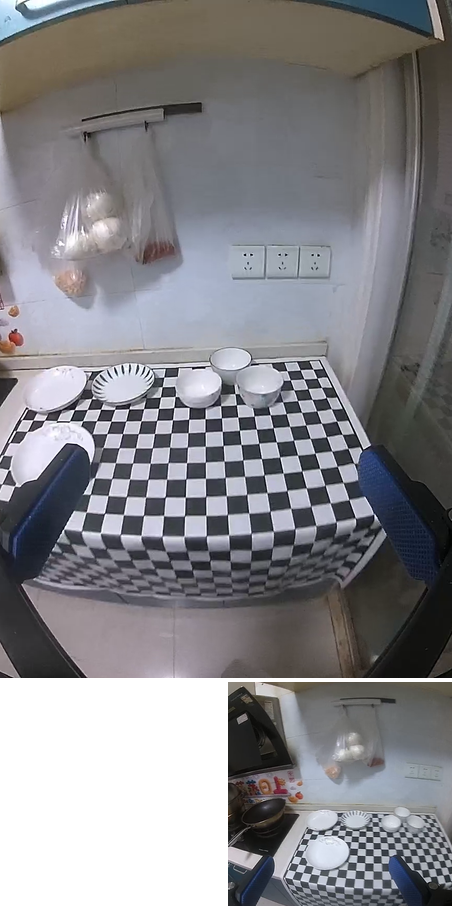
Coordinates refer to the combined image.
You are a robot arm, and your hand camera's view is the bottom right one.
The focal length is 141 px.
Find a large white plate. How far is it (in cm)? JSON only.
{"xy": [327, 852], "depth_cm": 69.6}
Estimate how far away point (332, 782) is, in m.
0.823
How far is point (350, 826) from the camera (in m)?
0.818
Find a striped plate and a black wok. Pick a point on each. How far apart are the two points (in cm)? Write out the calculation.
Striped plate: at (356, 819), depth ≈ 86.9 cm
Black wok: at (264, 815), depth ≈ 91.4 cm
Difference across the image ≈ 61.9 cm
Depth difference = 91.4 − 86.9 = 4.5 cm
Straight-line distance = √(difference across the image² + depth difference²) = √(61.9² + 4.5²) = 62.1 cm
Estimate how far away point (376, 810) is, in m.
0.849
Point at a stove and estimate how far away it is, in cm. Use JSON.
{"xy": [256, 835], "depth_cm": 84.8}
